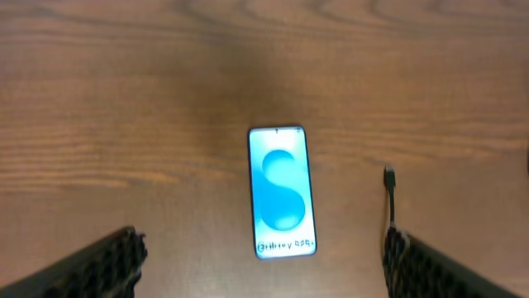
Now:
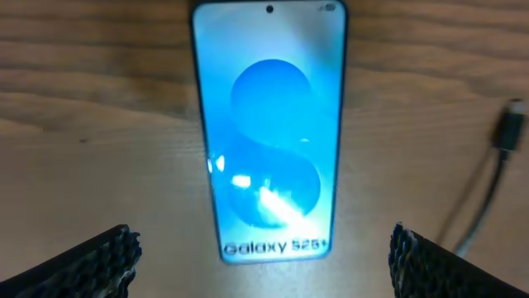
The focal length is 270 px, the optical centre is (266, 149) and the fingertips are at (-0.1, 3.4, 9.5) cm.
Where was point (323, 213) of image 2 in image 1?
[309, 223]
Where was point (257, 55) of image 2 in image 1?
[272, 148]
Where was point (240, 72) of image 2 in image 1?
[266, 155]
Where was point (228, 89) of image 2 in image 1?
[261, 162]
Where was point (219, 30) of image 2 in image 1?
[259, 139]
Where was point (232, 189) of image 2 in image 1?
[263, 209]
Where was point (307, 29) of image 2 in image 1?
[291, 138]
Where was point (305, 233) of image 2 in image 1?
[301, 236]
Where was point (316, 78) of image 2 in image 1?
[297, 157]
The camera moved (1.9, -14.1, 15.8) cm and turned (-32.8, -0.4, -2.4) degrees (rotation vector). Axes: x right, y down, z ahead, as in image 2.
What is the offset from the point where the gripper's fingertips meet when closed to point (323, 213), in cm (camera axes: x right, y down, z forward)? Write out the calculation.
Match in image 1: (309, 223)
Lens distortion: small
Corrected for the turn = (309, 223) rotated by (32.8, 0.4, 2.4) degrees = (312, 66)
Shift in y = 66 - 213 = -147 px
Pixels from centre = 66 - 149 = -83 px
Depth = (focal length * move down - pixels from centre * move ahead) / shift = (270 * (-14.1) - (-83) * 15.8) / (-147) = (-3807 - (-1311.4)) / (-147) = -2495.6 / (-147) = 17.0 cm
Right of the camera = (x - centre x) * depth / focal length = (323 - 266) * 17.0 / 270 = 3.6 cm
Down from the camera = (y - centre y) * depth / focal length = (213 - 149) * 17.0 / 270 = 4.0 cm
Offset = (right, down, depth) - fingertips = (3.6, 4.0, 17.0) - (-0.1, 3.4, 9.5) = (3.7, 0.6, 7.5) cm
If I closed now, would that point be between the fingertips? no
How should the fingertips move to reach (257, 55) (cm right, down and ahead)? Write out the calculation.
Match in image 1: (272, 148)
Lens distortion: small
Corrected for the turn = (272, 148) rotated by (32.8, 0.4, 2.4) degrees = (279, -26)
Shift in y = -26 - 55 = -81 px
Pixels from centre = -26 - 149 = -175 px
Depth = (focal length * move down - pixels from centre * move ahead) / shift = (270 * (-14.1) - (-175) * 15.8) / (-81) = (-3807 - (-2765)) / (-81) = -1042 / (-81) = 12.9 cm
Right of the camera = (x - centre x) * depth / focal length = (257 - 266) * 12.9 / 270 = -0.4 cm
Down from the camera = (y - centre y) * depth / focal length = (55 - 149) * 12.9 / 270 = -4.5 cm
Offset = (right, down, depth) - fingertips = (-0.4, -4.5, 12.9) - (-0.1, 3.4, 9.5) = (-0.3, -7.9, 3.4) cm
If I closed now, would that point be between the fingertips? no
